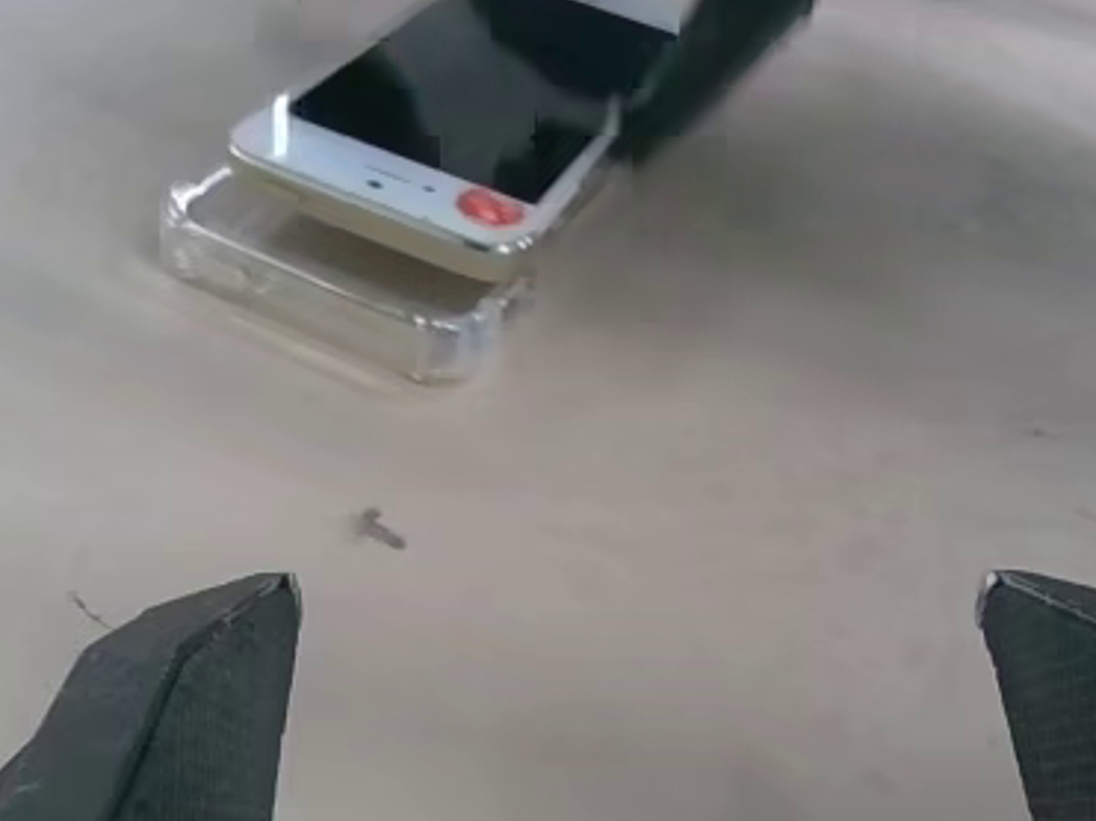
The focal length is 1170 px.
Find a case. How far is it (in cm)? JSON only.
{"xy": [305, 279], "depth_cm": 17.4}
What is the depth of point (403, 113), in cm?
20.2
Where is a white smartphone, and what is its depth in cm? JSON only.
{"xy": [450, 146], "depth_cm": 19.9}
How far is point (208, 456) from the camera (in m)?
0.152
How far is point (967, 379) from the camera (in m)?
0.199
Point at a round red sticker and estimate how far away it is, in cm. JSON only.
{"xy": [488, 208], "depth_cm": 18.8}
